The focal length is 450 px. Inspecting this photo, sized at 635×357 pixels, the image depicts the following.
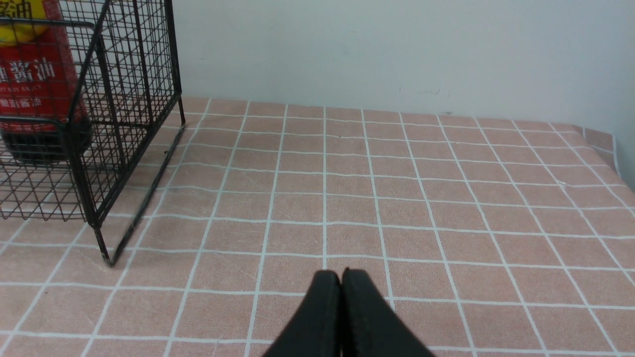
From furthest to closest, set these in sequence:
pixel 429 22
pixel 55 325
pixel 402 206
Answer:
1. pixel 429 22
2. pixel 402 206
3. pixel 55 325

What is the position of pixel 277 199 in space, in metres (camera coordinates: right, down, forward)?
(-0.035, 0.014, 0.398)

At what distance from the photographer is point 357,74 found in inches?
21.55

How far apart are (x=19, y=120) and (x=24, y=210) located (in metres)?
0.114

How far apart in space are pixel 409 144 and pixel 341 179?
0.111m

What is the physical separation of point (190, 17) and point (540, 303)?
45.2 centimetres

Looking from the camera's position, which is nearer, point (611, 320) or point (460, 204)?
point (611, 320)

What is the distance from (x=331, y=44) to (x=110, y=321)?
1.241 feet

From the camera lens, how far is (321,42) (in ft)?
1.726

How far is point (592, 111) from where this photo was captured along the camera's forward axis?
57.0 centimetres

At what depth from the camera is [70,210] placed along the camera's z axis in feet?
1.189

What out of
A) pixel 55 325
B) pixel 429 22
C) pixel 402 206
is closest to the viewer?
pixel 55 325

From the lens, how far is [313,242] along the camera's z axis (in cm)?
35.5

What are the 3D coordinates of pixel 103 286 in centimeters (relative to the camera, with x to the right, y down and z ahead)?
(-14.3, 6.9, 30.3)

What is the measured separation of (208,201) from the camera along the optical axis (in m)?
0.389

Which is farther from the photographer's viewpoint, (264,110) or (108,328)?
(264,110)

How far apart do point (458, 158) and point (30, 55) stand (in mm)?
393

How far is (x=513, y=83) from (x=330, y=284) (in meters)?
0.527

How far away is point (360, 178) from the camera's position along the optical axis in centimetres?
43.6

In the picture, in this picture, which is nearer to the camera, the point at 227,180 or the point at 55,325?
the point at 55,325

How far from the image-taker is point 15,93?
315mm

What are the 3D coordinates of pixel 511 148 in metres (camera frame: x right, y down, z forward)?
(0.219, -0.040, 0.509)

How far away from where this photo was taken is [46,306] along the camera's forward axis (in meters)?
0.285
